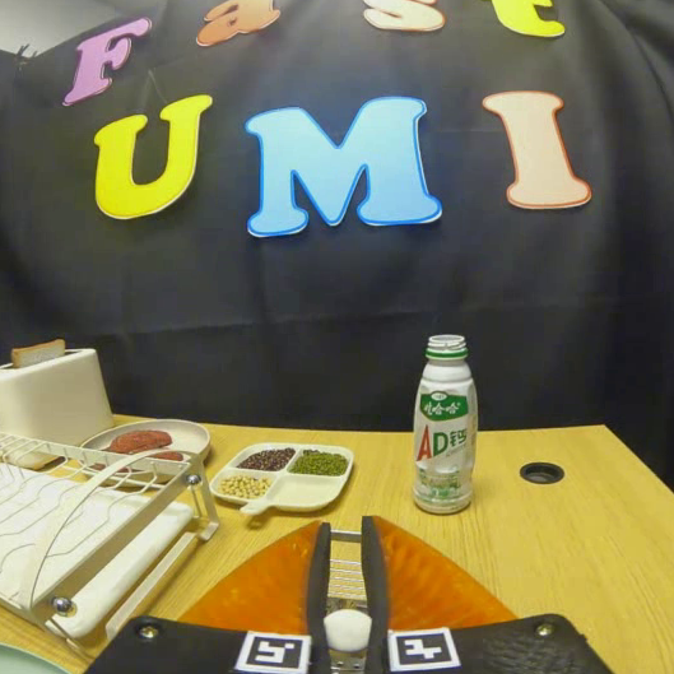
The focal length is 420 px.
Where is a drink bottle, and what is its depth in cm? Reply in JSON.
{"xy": [442, 426], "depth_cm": 36.9}
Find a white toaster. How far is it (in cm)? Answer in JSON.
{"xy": [43, 395], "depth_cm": 47.8}
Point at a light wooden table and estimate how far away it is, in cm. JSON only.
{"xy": [619, 572], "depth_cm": 24.7}
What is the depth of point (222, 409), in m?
0.77
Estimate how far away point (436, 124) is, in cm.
63.2
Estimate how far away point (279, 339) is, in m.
0.74
